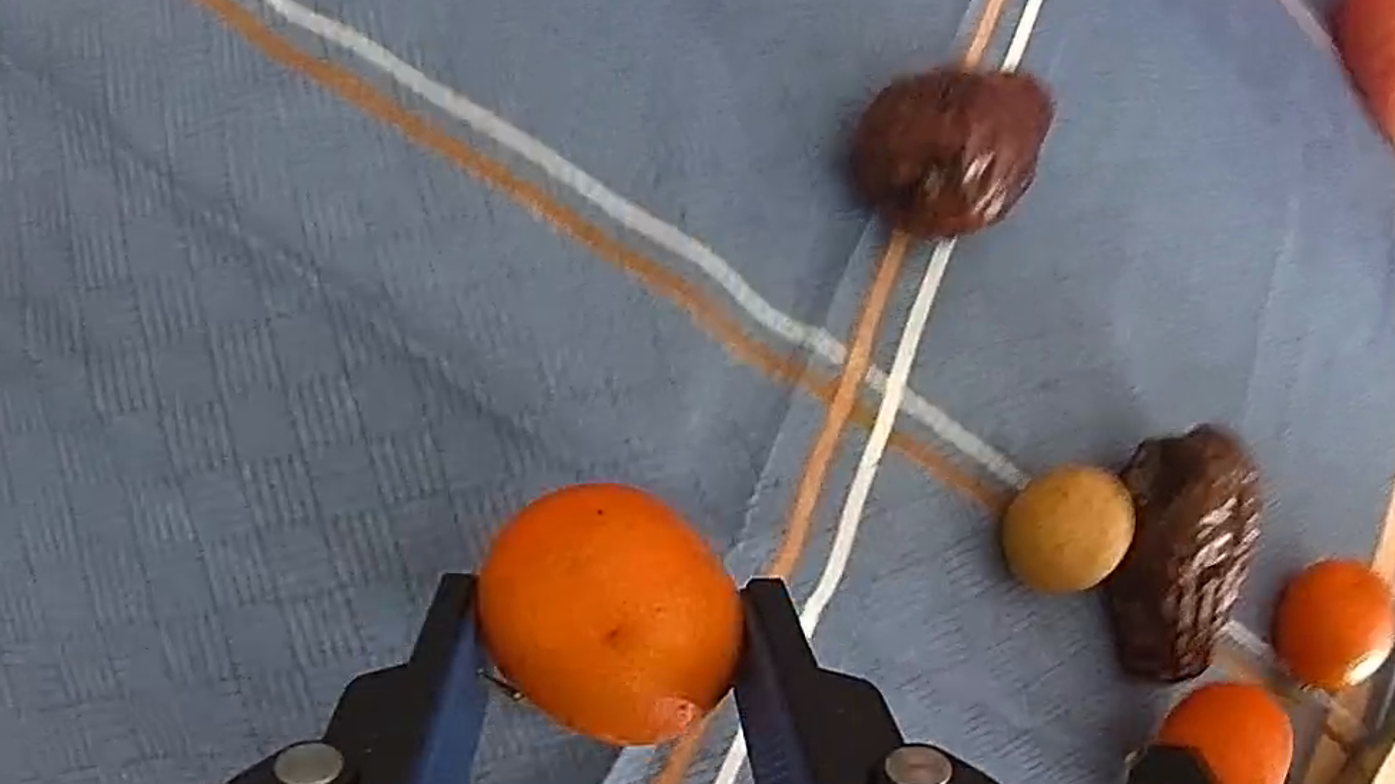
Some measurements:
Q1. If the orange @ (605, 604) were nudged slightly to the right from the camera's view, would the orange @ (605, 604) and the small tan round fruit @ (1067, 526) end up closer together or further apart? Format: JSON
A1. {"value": "closer together"}

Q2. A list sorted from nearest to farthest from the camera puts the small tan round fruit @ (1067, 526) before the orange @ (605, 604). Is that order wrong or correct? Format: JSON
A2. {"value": "wrong"}

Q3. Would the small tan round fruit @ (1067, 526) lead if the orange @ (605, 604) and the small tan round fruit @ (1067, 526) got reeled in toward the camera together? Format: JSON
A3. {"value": "no"}

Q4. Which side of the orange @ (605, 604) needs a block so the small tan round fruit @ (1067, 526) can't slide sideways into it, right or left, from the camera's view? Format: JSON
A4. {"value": "right"}

